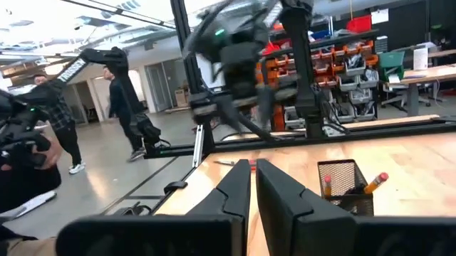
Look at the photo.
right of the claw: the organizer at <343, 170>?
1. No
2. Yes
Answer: 2
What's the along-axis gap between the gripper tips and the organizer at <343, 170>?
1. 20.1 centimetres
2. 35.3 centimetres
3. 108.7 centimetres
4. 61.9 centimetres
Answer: 1
